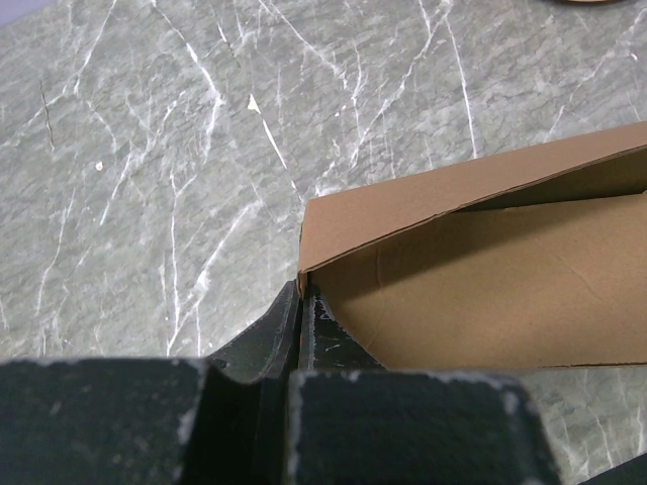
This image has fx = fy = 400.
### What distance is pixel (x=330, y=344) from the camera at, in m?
Maybe 0.088 m.

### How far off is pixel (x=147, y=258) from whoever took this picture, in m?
I'd say 0.380 m.

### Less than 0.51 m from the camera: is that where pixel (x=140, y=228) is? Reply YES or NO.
YES

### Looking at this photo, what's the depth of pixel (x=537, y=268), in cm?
14.5 cm, roughly.

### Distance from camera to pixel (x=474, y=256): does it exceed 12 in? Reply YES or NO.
NO

